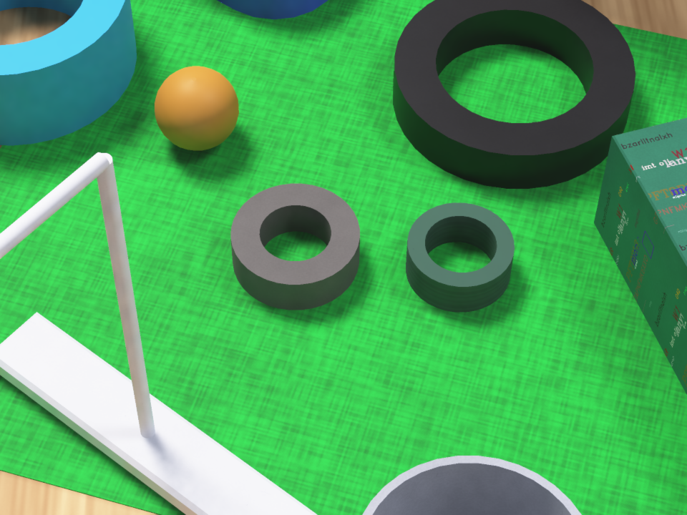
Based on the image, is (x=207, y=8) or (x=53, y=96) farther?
(x=207, y=8)

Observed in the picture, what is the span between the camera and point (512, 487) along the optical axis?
1.863ft

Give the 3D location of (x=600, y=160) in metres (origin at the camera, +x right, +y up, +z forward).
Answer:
(0.123, 0.046, 0.773)

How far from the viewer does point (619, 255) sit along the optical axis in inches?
28.74

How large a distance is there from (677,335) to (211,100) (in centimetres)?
23.6

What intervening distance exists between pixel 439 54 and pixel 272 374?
0.193 meters

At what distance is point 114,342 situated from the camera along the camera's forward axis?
708 mm

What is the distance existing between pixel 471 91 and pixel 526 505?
28.7cm

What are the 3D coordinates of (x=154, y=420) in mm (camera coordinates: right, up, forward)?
(-78, -67, 670)

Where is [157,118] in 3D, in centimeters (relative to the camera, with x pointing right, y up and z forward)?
(-8.7, 6.5, 76.0)

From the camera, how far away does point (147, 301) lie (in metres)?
0.722

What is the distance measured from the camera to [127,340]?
0.611m

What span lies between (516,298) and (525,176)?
65 millimetres

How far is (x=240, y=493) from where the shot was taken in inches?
25.58

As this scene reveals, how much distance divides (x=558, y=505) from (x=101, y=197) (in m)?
0.188

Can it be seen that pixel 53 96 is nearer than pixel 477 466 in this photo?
No

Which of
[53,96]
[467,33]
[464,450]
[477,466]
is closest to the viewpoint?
[477,466]

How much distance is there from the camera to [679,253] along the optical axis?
664mm

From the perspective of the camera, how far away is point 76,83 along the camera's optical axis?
30.00 inches

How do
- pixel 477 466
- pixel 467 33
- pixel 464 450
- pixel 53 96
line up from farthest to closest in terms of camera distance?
pixel 467 33 → pixel 53 96 → pixel 464 450 → pixel 477 466

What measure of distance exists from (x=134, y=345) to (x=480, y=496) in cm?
14.2

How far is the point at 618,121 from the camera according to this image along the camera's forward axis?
76.2 centimetres
